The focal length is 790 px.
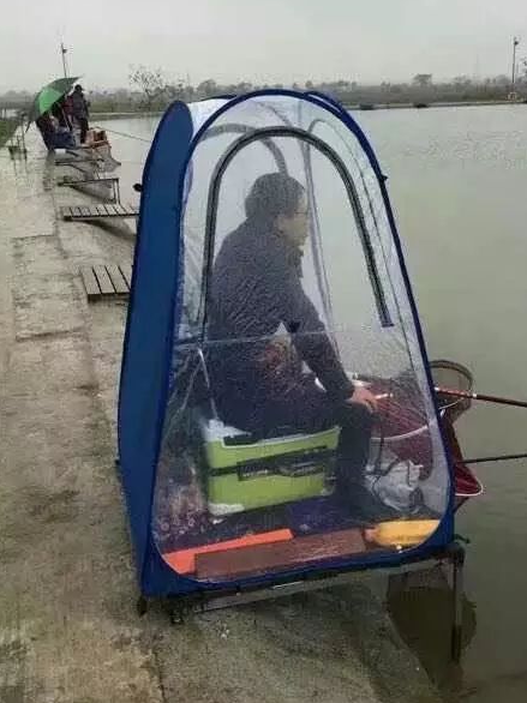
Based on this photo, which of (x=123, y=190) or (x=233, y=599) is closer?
(x=233, y=599)

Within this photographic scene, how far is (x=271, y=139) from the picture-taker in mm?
3028

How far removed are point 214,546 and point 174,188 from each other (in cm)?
138

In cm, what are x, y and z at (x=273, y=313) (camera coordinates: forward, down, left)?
(303, -15, -4)

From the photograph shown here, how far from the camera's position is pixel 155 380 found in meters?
3.12

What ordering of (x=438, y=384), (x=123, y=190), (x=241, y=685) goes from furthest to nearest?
(x=123, y=190) → (x=438, y=384) → (x=241, y=685)

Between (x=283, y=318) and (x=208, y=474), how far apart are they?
2.18 ft

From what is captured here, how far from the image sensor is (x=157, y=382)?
307cm

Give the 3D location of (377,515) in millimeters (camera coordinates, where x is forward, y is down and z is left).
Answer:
(3163, 650, -454)

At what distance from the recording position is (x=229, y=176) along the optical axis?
3.02 metres

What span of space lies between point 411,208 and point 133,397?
521 inches

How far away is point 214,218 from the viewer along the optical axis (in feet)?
9.92

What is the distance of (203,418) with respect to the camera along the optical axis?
9.87ft

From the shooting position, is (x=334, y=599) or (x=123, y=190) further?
(x=123, y=190)

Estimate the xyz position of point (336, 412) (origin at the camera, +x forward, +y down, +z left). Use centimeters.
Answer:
(314, 24, -29)

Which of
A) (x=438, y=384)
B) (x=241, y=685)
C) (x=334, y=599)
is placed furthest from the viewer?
(x=438, y=384)

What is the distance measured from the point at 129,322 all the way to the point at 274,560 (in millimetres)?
1475

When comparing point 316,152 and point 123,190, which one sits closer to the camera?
point 316,152

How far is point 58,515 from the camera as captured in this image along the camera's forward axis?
3.91 metres

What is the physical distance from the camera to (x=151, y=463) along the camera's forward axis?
301 centimetres

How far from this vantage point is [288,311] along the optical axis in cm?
305

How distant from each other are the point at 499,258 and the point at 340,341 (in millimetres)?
9016

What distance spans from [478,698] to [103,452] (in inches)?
91.9
